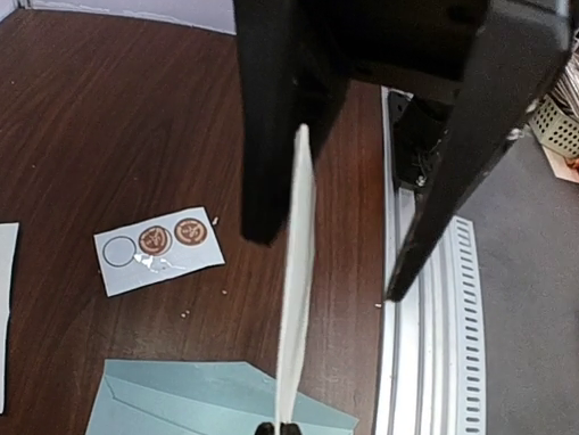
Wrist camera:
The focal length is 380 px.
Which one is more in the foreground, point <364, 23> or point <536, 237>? point <364, 23>
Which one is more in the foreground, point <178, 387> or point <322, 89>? point <322, 89>
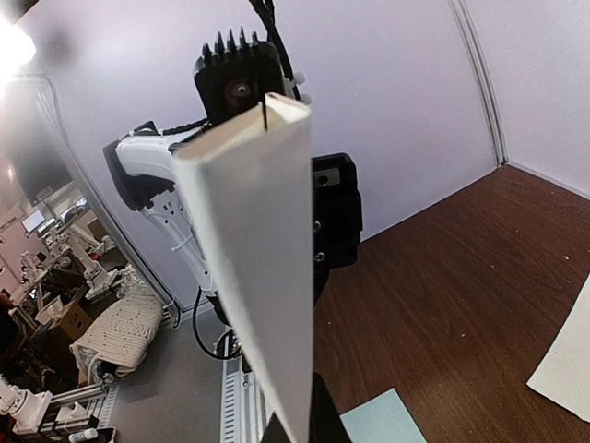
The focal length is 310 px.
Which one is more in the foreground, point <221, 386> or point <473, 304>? point <473, 304>
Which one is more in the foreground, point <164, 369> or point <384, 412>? point <384, 412>
